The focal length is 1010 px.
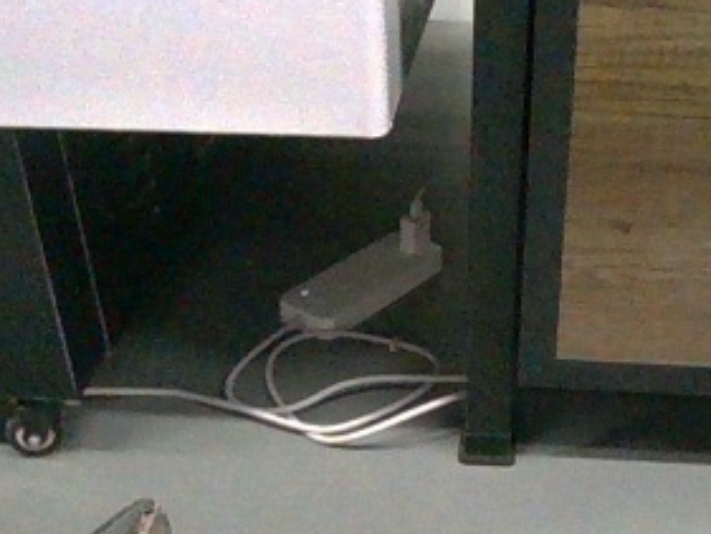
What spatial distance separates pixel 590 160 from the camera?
2.537 feet

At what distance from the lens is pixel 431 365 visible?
1.015 metres

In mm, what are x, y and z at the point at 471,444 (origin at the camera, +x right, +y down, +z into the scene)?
(106, 161, 904)

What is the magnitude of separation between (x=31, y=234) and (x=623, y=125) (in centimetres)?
49.8

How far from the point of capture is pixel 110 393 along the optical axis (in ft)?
3.298

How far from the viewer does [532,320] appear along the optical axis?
2.761 feet

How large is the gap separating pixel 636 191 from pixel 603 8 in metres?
0.145

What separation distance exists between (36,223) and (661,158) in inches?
20.41

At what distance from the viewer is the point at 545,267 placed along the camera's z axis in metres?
0.815

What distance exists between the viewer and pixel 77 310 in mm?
950

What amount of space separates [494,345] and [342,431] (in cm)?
17.9

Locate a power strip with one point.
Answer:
(352, 294)

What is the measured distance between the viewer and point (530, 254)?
0.806 m

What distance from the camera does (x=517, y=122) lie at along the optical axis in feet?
2.490

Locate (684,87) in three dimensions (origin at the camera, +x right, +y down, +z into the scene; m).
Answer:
(0.244, -0.134, 0.735)
